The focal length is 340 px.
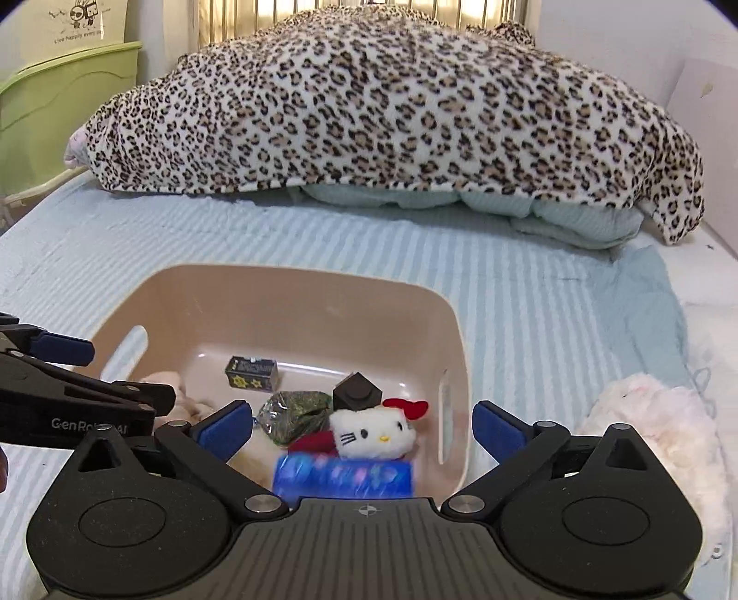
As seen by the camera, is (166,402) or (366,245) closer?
(166,402)

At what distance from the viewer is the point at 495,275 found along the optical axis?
1.595ft

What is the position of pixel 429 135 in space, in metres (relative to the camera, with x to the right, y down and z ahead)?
(0.099, -0.297, 0.479)

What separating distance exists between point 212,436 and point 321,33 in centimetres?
69.9

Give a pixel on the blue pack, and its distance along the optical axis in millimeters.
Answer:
(342, 476), 207 millimeters

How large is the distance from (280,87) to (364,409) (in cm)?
53.6

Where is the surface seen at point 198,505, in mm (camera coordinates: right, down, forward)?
(-31, 34, 53)

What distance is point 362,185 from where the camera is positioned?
0.563 metres

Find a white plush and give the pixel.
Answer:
(646,425)

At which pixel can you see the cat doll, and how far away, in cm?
(374, 432), 26.2 cm

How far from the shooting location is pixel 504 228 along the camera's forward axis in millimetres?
602

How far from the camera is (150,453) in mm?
74

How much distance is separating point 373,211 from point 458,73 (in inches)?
11.71

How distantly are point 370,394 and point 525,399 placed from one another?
169mm

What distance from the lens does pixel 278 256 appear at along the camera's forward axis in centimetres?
50.3

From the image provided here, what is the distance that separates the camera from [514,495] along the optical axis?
61 millimetres

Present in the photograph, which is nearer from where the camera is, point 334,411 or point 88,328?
point 334,411

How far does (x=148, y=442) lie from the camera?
7.9 cm

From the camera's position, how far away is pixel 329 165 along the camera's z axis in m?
0.549

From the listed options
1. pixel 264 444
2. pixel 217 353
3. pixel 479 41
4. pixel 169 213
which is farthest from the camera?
pixel 169 213
